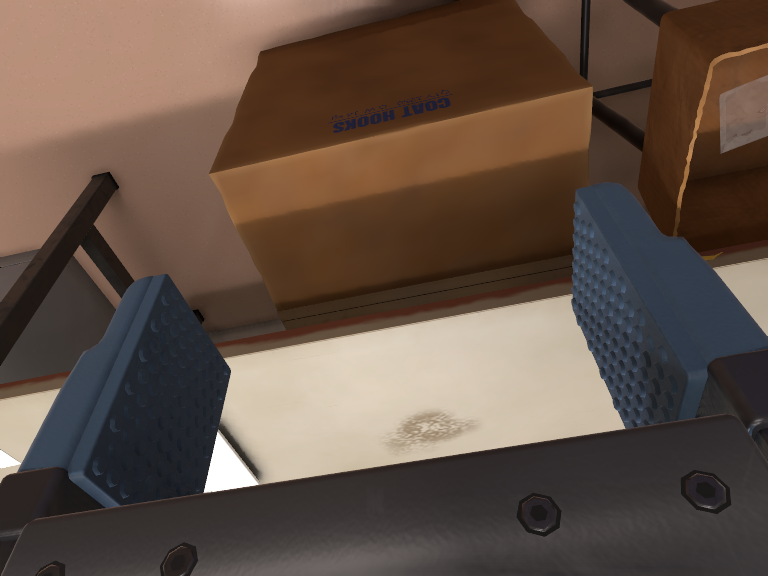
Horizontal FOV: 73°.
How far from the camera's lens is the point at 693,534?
0.176ft

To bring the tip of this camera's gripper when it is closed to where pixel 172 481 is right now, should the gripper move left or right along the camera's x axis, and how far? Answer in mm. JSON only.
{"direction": "left", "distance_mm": 43}

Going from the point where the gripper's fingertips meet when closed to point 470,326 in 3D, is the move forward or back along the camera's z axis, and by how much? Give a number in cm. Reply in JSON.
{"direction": "forward", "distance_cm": 40.1}

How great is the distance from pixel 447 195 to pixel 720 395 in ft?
2.177

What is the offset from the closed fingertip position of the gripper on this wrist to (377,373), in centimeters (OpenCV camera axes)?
(-0.6, 9.4, 44.5)

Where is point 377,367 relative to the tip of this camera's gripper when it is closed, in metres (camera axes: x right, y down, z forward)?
(-0.006, 0.086, 0.438)

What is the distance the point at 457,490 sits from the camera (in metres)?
0.062

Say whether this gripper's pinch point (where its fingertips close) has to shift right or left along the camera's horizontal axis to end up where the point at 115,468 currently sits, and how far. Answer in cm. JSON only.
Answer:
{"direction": "left", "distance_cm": 4.7}

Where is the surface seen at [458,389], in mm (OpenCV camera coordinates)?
(86, 117, 601)

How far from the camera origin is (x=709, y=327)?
3.10 inches

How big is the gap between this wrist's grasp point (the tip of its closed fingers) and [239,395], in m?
0.503

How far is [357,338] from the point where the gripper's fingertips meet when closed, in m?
0.410

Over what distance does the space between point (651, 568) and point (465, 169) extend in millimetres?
672

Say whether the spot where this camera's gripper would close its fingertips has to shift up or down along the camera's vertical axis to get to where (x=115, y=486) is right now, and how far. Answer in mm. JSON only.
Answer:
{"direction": "down", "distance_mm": 35}

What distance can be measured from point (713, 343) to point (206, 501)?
7.5cm

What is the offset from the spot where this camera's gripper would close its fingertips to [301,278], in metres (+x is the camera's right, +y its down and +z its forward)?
(-0.127, -0.015, 0.676)

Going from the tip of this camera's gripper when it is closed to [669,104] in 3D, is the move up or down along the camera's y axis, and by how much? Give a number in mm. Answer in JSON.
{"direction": "up", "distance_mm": 198}

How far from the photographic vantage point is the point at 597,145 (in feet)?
4.025

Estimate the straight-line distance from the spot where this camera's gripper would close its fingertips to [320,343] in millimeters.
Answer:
418

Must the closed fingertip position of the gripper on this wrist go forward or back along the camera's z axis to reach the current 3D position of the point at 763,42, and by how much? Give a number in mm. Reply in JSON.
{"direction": "forward", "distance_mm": 325}
